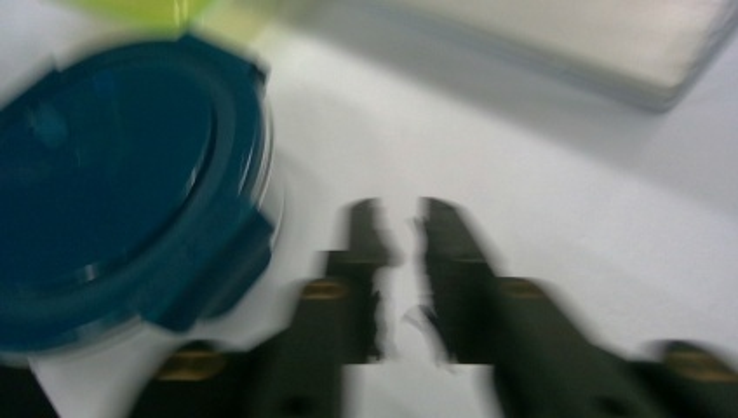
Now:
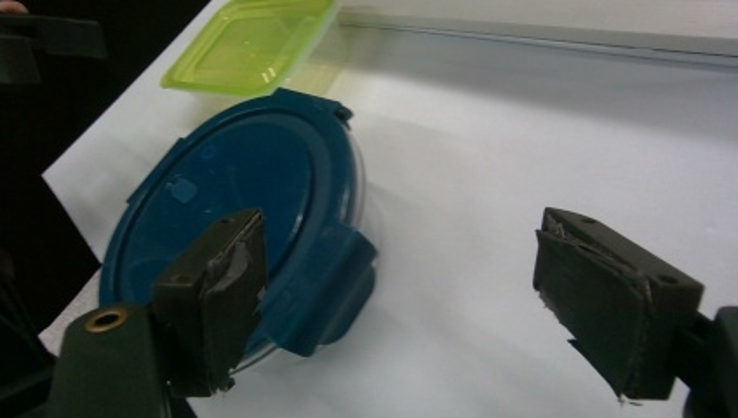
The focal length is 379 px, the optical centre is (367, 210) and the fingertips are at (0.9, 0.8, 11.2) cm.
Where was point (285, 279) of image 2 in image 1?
[165, 249]
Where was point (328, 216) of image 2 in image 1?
[225, 183]
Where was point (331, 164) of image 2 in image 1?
[236, 127]
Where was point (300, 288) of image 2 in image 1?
[179, 261]
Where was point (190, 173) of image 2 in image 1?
[62, 113]
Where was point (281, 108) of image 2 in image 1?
[185, 59]
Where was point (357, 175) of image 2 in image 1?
[264, 141]
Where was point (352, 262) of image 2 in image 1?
[243, 239]
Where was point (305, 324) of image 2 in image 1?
[182, 299]
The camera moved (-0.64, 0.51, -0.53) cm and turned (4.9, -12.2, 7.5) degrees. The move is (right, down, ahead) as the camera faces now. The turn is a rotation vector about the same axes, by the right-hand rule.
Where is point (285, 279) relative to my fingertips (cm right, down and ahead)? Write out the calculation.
Match in image 1: (165, 249)
Lens distortion: small, but the shift is too small to rely on once the turn is undone
Estimated depth ≈ 14.4 cm
Right of the camera = (x - centre x) × depth / focal length = (285 - 367) × 14.4 / 379 = -3.1 cm
Down from the camera = (y - centre y) × depth / focal length = (279 - 210) × 14.4 / 379 = 2.6 cm
From the fingertips = (right, down, depth) - fingertips = (-3.1, 2.6, 14.4) - (0.9, 0.8, 11.2) = (-4.0, 1.8, 3.2) cm
Would the fingertips close on that exact spot? no
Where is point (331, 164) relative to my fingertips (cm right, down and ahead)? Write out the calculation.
Match in image 1: (236, 127)
Lens distortion: small
Without the rotation = (236, 127) rotated by (-4.9, 12.2, -7.5) degrees = (315, 175)
Parallax in x = 315 - 331 = -16 px
Pixels from centre = 315 - 367 = -52 px
Depth = (focal length × move right - pixels from centre × move ahead) / parallax = (379 × (-0.64) - (-52) × (-0.53)) / (-16) = (-242.56 - 27.56) / (-16) = -270.12 / (-16) = 16.9 cm
Right of the camera = (x - centre x) × depth / focal length = (331 - 367) × 16.9 / 379 = -1.6 cm
Down from the camera = (y - centre y) × depth / focal length = (164 - 210) × 16.9 / 379 = -2.1 cm
From the fingertips = (right, down, depth) - fingertips = (-1.6, -2.1, 16.9) - (0.9, 0.8, 11.2) = (-2.5, -2.9, 5.7) cm
Would the fingertips close on that exact spot? no
